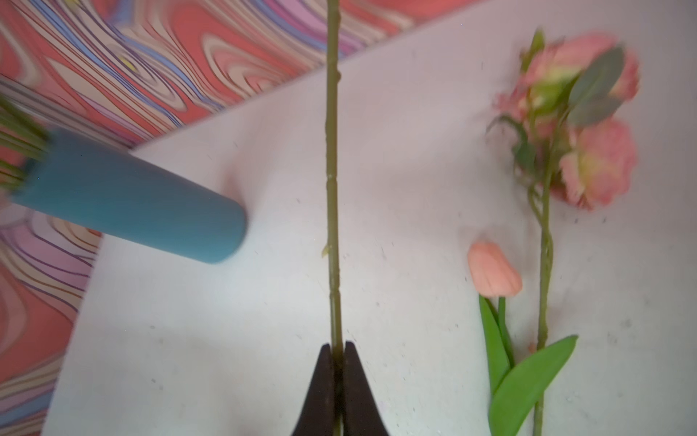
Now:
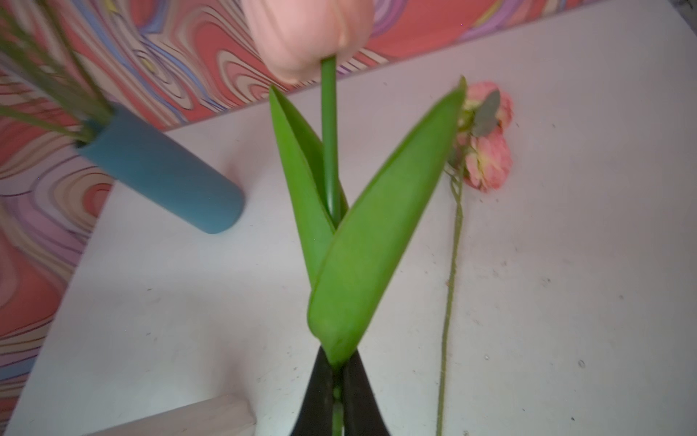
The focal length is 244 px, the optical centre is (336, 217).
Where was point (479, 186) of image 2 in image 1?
[579, 202]
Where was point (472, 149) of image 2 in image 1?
[568, 147]
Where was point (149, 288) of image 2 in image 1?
[152, 326]
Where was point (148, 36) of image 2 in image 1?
[119, 28]
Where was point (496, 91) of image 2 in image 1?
[614, 48]
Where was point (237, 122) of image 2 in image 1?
[235, 122]
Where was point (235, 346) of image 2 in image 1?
[245, 409]
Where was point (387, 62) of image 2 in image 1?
[412, 26]
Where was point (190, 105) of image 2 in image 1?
[182, 105]
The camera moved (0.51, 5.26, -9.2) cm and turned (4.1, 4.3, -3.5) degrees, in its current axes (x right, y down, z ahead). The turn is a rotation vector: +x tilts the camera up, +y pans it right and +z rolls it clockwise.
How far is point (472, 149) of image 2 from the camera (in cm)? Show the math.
Same point in image 1: (568, 147)
Lens distortion: small
With the camera's turn undone = (568, 147) rotated by (-4.1, -4.3, 3.5) degrees = (535, 182)
Disparity in x = 535 - 472 = 63 px
Pixels from centre = 535 - 336 = 199 px
Depth = (focal length * move right - pixels from centre * move ahead) / disparity = (244 * 0.51 - 199 * (-9.2)) / 63 = (124.44 - (-1830.8)) / 63 = 1955.24 / 63 = 31.0 cm
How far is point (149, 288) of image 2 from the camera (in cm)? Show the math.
Same point in image 1: (152, 326)
Lens distortion: small, but non-square pixels can throw off triangulation
Depth by eye: about 46.8 cm
